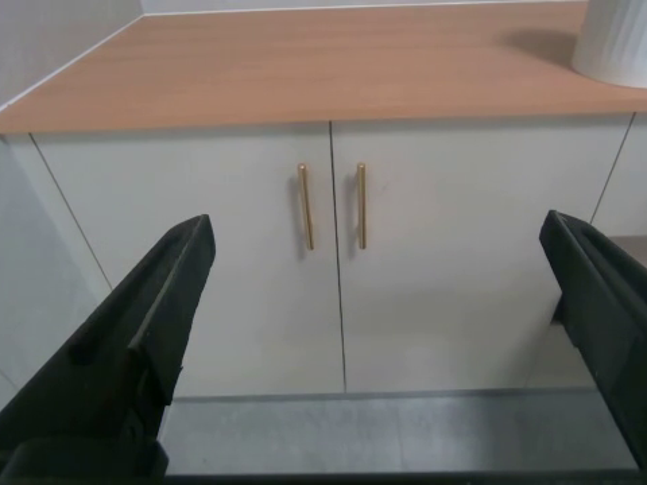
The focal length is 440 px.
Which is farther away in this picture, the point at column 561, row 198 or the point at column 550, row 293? The point at column 550, row 293
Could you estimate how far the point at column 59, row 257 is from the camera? 0.655 m
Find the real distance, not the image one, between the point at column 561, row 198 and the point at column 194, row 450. 0.905 m
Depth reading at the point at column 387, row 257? 0.681 m
